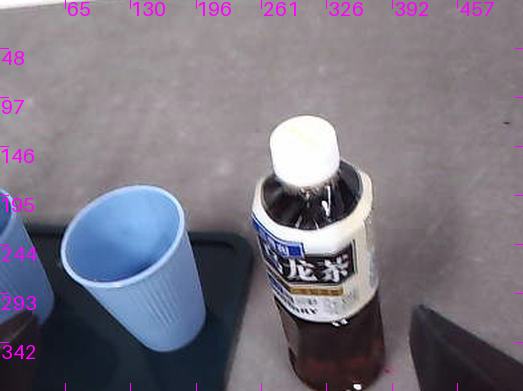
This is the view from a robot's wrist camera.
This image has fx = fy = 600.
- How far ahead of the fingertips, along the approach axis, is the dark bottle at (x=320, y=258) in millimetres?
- 149 millimeters.
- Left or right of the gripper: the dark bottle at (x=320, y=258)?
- Right.
